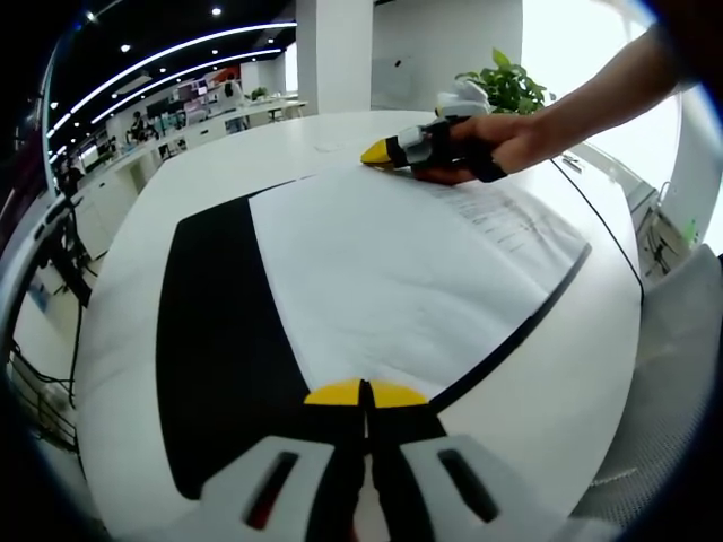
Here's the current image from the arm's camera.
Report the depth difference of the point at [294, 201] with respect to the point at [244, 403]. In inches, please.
It's 6.1 in deeper.
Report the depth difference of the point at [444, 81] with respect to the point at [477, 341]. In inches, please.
It's 73.6 in deeper.
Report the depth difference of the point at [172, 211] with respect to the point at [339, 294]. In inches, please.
It's 4.4 in deeper.
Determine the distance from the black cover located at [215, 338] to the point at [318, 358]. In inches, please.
About 3.0 in.
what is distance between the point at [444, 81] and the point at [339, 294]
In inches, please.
They're about 119.7 in apart.
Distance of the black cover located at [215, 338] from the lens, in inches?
About 5.4 in.
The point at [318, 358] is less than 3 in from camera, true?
No
